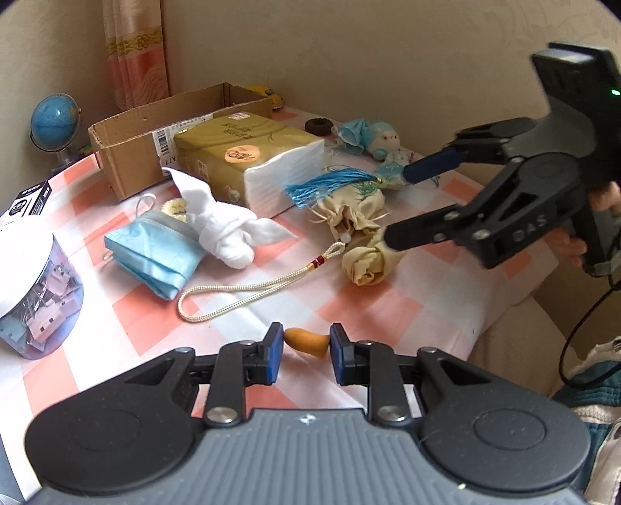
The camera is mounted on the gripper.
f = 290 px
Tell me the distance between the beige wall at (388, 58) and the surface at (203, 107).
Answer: Approximately 29.1 centimeters.
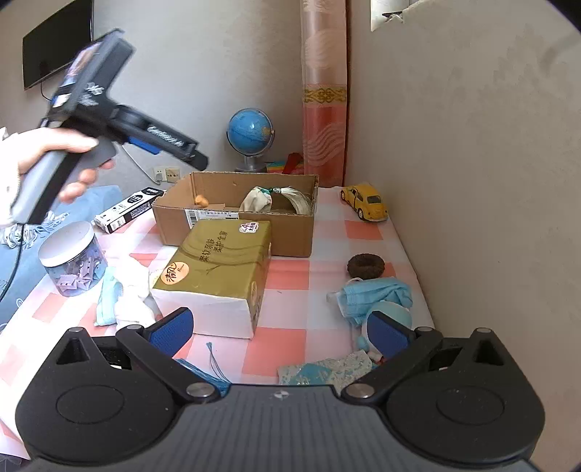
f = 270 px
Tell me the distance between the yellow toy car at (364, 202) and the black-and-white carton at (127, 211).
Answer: Approximately 43.7 centimeters.
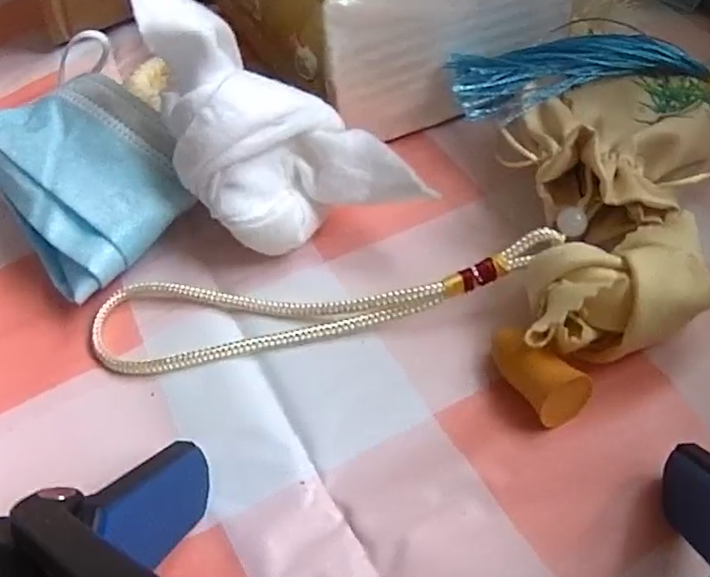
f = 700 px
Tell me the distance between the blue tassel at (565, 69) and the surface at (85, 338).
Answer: Approximately 16.3 centimeters.
